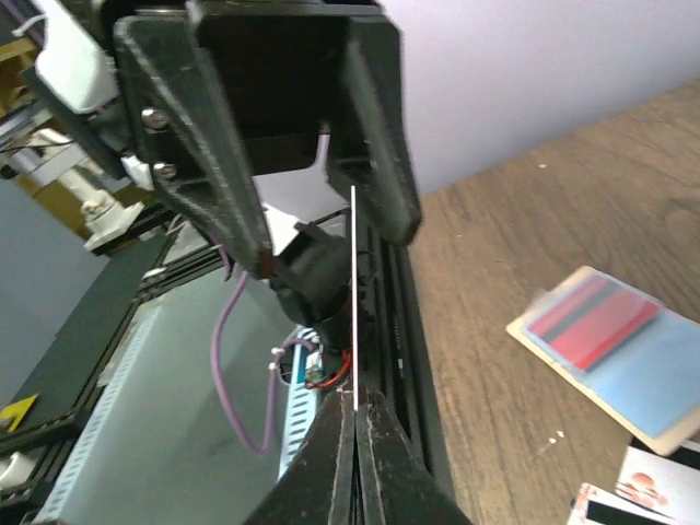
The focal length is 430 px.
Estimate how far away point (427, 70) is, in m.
0.620
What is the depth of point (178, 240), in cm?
105.1
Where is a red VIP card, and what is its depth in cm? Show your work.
Pixel: (602, 312)
Endpoints: (553, 349), (631, 289)
Apparent size = √((631 - 553)² + (349 - 289)²) = 98 px
Real size ≈ 8.8 cm
Distance from the camera = focal length · real size / apparent size = 430 · 8.8 / 98 = 38.6 cm
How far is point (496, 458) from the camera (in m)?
0.338
